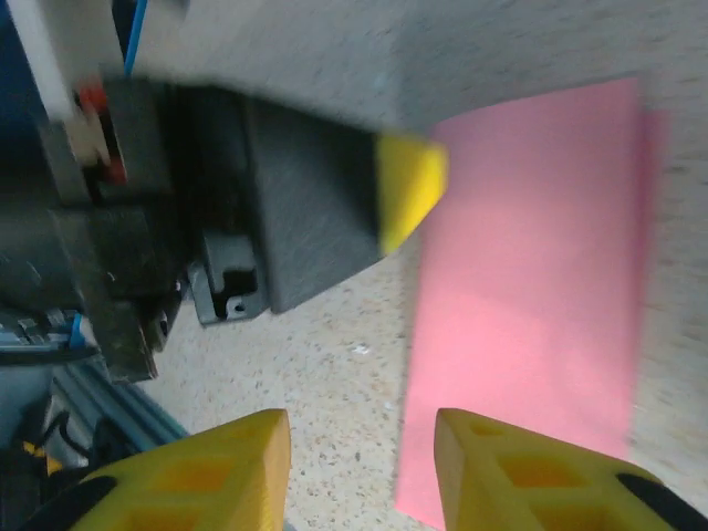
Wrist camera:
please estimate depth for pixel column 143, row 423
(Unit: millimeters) 422mm
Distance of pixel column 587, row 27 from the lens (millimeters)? 189mm
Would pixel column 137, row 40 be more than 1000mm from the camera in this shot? No
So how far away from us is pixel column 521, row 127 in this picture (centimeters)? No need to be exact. 20cm
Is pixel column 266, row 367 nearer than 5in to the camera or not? No
